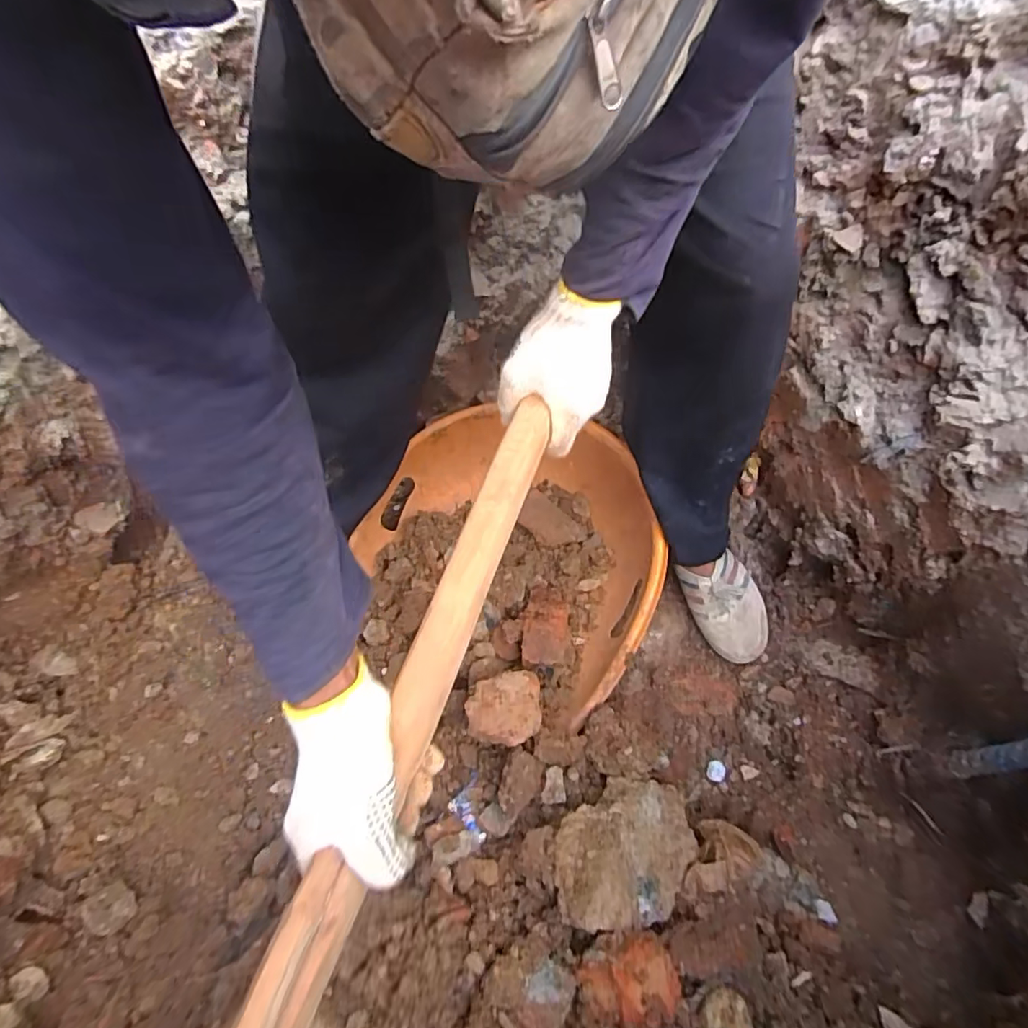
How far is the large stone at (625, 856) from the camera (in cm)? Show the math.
Edge pixels: (621, 777), (621, 930)
True size ≈ 15.8 cm
Size in the image = 930 - 777 = 153 px
Focal length ≈ 570 px
Distance from the camera = focal length · true size / size in the image = 570 · 15.8 / 153 = 58.9 cm
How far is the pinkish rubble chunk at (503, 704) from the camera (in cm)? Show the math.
Edge pixels: (464, 708), (542, 708)
True size ≈ 9.0 cm
Size in the image = 542 - 464 = 78 px
Distance from the camera = focal length · true size / size in the image = 570 · 9.0 / 78 = 65.8 cm
